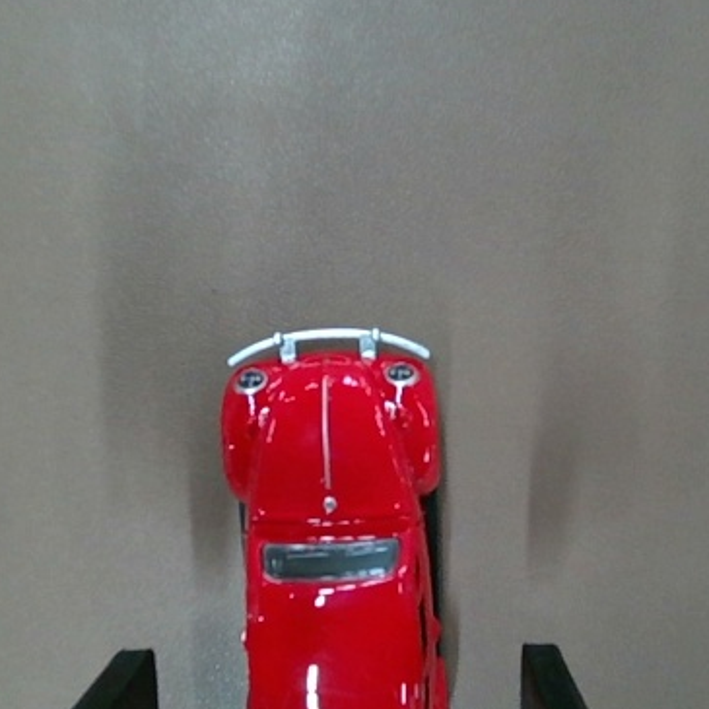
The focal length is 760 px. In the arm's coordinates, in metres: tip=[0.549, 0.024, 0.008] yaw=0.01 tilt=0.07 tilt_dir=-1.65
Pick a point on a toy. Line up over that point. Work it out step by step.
Toy: at (335, 595)
Where the gripper would land: (341, 673)
Offset right in the picture ≈ 0.001 m
Offset up in the picture ≈ 0.026 m
Picture right, in the arm's axes = (cos(yaw), sin(yaw)) = (cos(0.01), sin(0.01)) = (1.000, 0.010)
Picture up, in the arm's axes = (-sin(yaw), cos(yaw)) = (-0.010, 1.000)
Move = offset right * picture right + offset up * picture up = 0.001 * (1.000, 0.010) + 0.026 * (-0.010, 1.000) = (0.001, 0.026) m
New position = tip + move = (0.549, 0.024) + (0.001, 0.026) = (0.550, 0.050) m
Length of the move = sqrt(0.001^2 + 0.026^2) = 0.026 m
Lined up before the move (within 0.02 m)? 0.026 >= 0.02, so no
